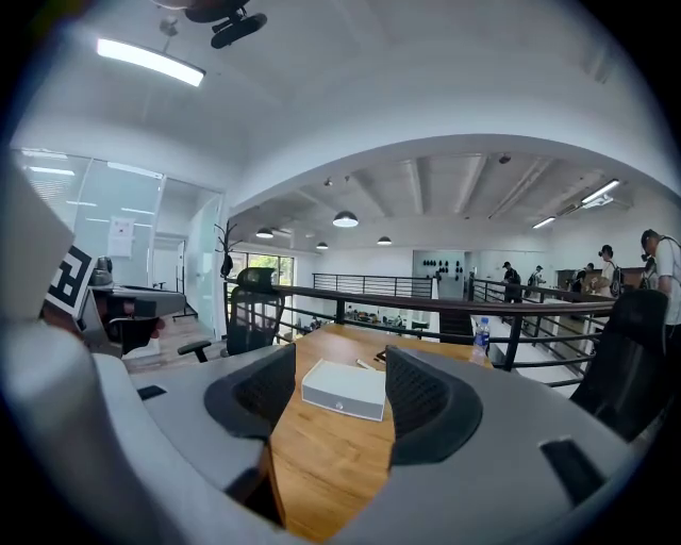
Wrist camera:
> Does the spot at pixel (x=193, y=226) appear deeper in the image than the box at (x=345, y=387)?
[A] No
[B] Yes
B
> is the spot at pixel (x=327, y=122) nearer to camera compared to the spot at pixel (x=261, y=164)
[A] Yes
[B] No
A
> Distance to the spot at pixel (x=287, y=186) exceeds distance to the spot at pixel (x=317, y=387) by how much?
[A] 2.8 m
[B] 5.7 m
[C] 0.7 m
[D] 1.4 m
D
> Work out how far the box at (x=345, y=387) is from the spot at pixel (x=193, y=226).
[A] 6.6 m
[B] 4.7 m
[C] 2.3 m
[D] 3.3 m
B
